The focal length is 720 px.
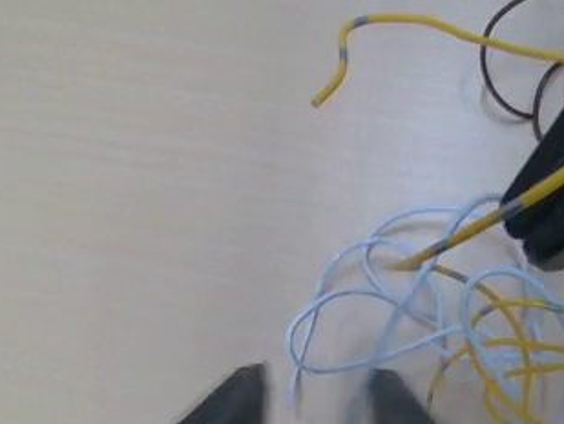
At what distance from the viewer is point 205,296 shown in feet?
0.785

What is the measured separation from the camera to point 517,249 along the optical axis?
21.8cm

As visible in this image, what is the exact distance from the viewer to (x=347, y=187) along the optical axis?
238 millimetres

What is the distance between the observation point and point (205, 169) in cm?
25.3

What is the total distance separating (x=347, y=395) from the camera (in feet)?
0.715

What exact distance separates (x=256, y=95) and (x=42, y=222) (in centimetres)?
8.8

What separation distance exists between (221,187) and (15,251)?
78mm

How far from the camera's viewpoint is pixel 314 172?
9.56 inches

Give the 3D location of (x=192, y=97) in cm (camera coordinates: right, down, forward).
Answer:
(-3.1, -3.9, 26.3)

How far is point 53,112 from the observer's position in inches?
10.83

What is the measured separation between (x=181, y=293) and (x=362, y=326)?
0.204 ft

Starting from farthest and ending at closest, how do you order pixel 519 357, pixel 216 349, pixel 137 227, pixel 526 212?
pixel 137 227 → pixel 216 349 → pixel 519 357 → pixel 526 212

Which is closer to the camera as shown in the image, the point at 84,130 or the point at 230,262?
the point at 230,262

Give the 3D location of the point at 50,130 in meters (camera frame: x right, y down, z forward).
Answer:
(-0.084, -0.029, 0.273)

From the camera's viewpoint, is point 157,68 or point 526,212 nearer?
point 526,212

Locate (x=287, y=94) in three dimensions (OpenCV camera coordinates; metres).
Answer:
(0.002, -0.040, 0.254)

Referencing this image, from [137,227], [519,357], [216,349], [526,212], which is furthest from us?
[137,227]

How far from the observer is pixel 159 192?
25.5cm

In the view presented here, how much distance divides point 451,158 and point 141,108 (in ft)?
0.367

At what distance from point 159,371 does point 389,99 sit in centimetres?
11.9

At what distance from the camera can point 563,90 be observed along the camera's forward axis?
23.0 cm
